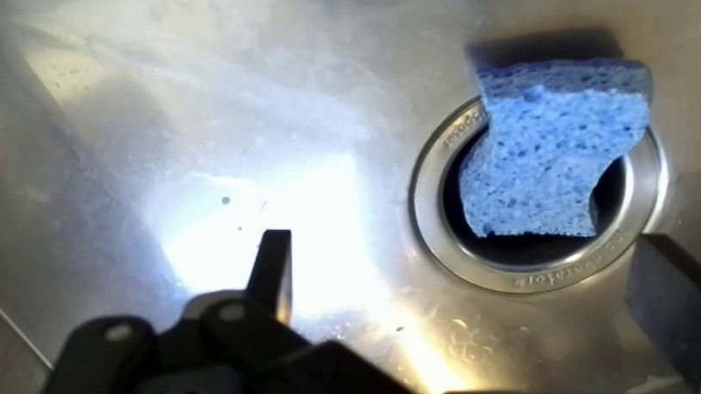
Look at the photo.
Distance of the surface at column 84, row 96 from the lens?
about 27.7 cm
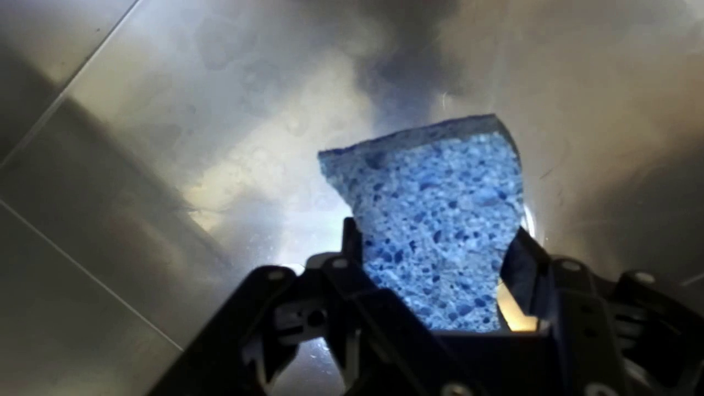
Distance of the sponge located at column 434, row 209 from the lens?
about 14.5 cm
